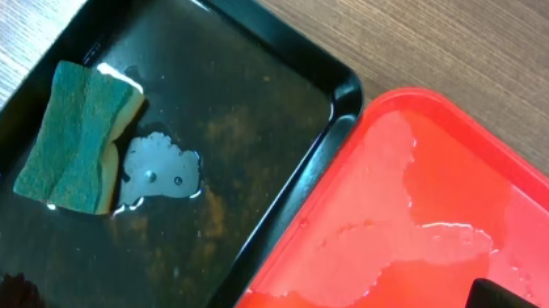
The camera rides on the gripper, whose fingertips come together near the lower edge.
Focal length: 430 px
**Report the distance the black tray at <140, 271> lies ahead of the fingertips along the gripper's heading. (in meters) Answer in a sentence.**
The approach depth from the fingertips to the black tray at <140, 271> is about 0.159 meters.

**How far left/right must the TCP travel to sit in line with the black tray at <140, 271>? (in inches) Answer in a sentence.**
The TCP must translate sideways to align with the black tray at <140, 271>, by 3.1 inches left.

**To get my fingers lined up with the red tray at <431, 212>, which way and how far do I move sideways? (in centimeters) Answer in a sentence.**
The lateral shift required before the jaws line up with the red tray at <431, 212> is 13.7 centimeters right.

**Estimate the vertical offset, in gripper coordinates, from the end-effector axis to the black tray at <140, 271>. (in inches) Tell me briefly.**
You'd move 5.2 inches down.

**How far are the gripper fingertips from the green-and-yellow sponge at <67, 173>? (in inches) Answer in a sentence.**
The green-and-yellow sponge at <67, 173> lies roughly 8.4 inches from the fingertips.

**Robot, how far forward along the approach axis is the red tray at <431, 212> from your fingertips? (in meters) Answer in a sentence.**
The red tray at <431, 212> lies ahead of the gripper tips, along the gripper axis, by 0.203 meters.

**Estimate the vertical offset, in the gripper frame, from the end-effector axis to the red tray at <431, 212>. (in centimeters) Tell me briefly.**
Shift 11.3 centimeters down.

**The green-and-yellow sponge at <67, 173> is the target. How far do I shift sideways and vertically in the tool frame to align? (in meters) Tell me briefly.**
You'd move 0.119 meters left and 0.059 meters down.

